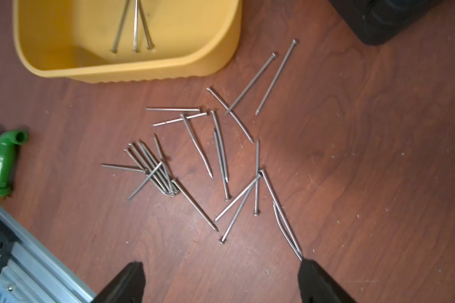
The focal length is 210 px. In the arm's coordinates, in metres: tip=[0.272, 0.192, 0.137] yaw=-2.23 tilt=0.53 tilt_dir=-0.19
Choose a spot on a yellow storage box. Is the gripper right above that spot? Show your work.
Yellow storage box: pixel (67, 13)
Spot straight below the gripper: (254, 210)
Error right in the image ≈ -0.232 m
Error up in the image ≈ 0.218 m
Image right, in the arm's axes = (cos(yaw), sin(yaw)) = (cos(-2.23), sin(-2.23)) = (-0.612, -0.790)
Image up, in the arm's axes = (-sin(yaw), cos(yaw)) = (0.790, -0.612)
Move = error right × image right + error up × image up = -0.232 × (-0.612, -0.790) + 0.218 × (0.790, -0.612) = (0.314, 0.050) m
Target = tip + move = (0.272, 0.192) + (0.314, 0.050) = (0.586, 0.242) m
Length of the move = √(0.314² + 0.050²) = 0.318 m
Lined up (within 0.02 m)? 0.318 ≥ 0.02, so no
